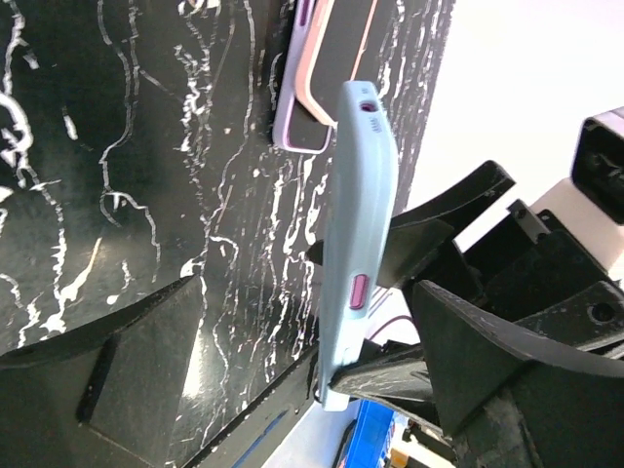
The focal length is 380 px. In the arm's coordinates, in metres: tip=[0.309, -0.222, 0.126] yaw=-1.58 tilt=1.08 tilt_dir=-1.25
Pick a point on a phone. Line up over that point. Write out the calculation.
Phone: at (297, 132)
Going straight down, the gripper lands at: (308, 286)
Offset right in the picture ~ 0.156 m (as if seen from straight overhead; perspective puts the point's pixel left of the landing spot)
Offset up in the picture ~ 0.003 m
Picture right, in the arm's axes = (cos(yaw), sin(yaw)) = (cos(-1.58), sin(-1.58)) = (-0.009, -1.000)
Picture up, in the arm's axes = (-sin(yaw), cos(yaw)) = (1.000, -0.009)
Move = offset right * picture right + offset up * picture up = 0.156 * (-0.009, -1.000) + 0.003 * (1.000, -0.009) = (0.002, -0.156) m
Goal = tip + move = (0.309, -0.222) + (0.002, -0.156) = (0.311, -0.378) m
Length of the move = sqrt(0.002**2 + (-0.156)**2) = 0.156 m
Already lined up (within 0.02 m)? 0.156 >= 0.02, so no
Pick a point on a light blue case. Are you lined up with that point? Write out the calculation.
Light blue case: at (365, 170)
Going straight down, the gripper lands at: (308, 286)
Offset right in the picture ~ -0.006 m (as if seen from straight overhead; perspective puts the point's pixel right of the landing spot)
Offset up in the picture ~ 0.055 m
Picture right, in the arm's axes = (cos(yaw), sin(yaw)) = (cos(-1.58), sin(-1.58)) = (-0.009, -1.000)
Picture up, in the arm's axes = (-sin(yaw), cos(yaw)) = (1.000, -0.009)
Move = offset right * picture right + offset up * picture up = -0.006 * (-0.009, -1.000) + 0.055 * (1.000, -0.009) = (0.055, 0.006) m
Goal = tip + move = (0.309, -0.222) + (0.055, 0.006) = (0.364, -0.216) m
Length of the move = sqrt(0.055**2 + 0.006**2) = 0.055 m
Lined up (within 0.02 m)? 0.055 >= 0.02, so no
